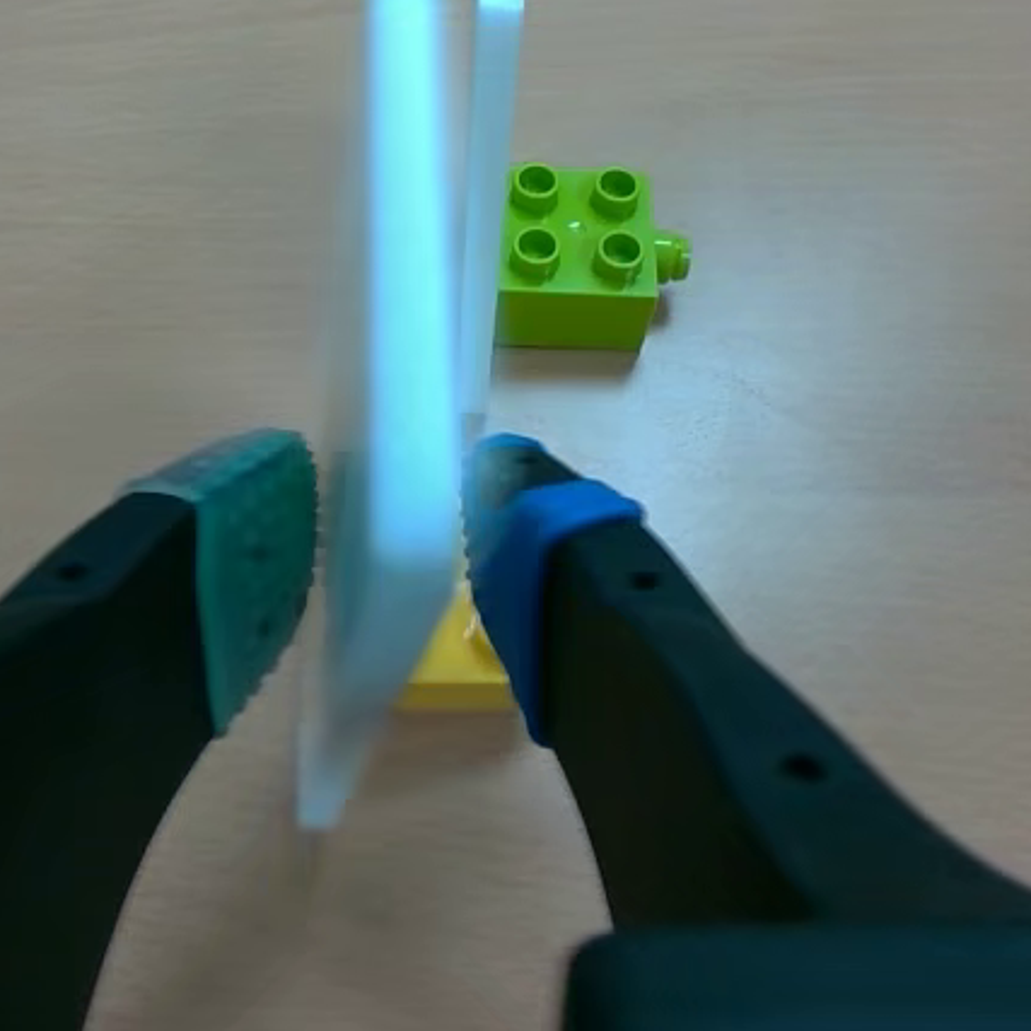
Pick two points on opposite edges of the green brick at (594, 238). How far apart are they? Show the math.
Physical span ≈ 3.6 cm
Endpoints: (588, 347), (599, 169)
Span in the image = √((599 - 588)² + (347 - 169)²) = 178 px
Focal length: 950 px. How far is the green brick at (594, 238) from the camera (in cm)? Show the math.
Distance from the camera = focal length × physical span / span in the image = 950 × 3.6 / 178 = 19.2 cm
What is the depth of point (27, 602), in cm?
8.1
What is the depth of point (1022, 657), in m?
0.176
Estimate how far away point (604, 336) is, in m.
0.197
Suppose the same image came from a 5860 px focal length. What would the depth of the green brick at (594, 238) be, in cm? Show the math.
Distance from the camera = focal length × physical span / span in the image = 5860 × 3.6 / 178 = 118.5 cm
